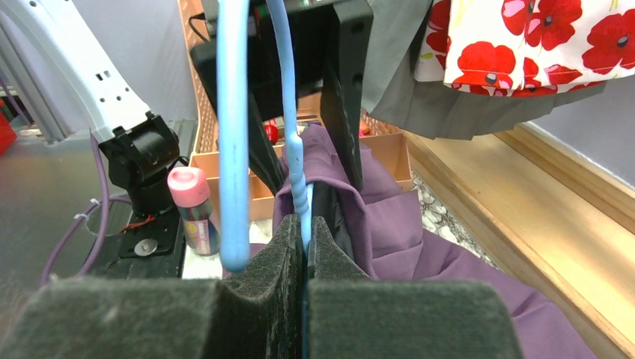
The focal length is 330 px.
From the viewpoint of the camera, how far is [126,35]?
60.5 centimetres

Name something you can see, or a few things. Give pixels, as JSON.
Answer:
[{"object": "thin light-blue hanger", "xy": [296, 149]}]

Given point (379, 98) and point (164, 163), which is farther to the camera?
point (164, 163)

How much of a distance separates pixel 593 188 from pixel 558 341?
309 mm

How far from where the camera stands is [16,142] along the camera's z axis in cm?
66.5

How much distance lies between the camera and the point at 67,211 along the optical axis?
504 mm

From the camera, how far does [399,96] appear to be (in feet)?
1.304

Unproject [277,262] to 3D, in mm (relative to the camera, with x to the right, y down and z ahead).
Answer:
(-12, 22, 89)

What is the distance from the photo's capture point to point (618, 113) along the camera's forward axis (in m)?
0.562

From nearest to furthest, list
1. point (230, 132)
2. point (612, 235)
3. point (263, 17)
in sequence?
1. point (230, 132)
2. point (263, 17)
3. point (612, 235)

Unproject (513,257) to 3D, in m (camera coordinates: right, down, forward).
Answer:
(0.237, 0.093, 0.394)

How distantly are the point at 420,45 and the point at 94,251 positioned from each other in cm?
49.1

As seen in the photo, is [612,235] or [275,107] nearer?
[275,107]

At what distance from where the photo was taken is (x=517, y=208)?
50.2cm

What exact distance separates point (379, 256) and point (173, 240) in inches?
11.44

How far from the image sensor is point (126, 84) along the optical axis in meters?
0.406

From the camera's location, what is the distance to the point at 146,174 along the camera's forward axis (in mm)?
422

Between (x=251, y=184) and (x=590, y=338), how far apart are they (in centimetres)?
41.7
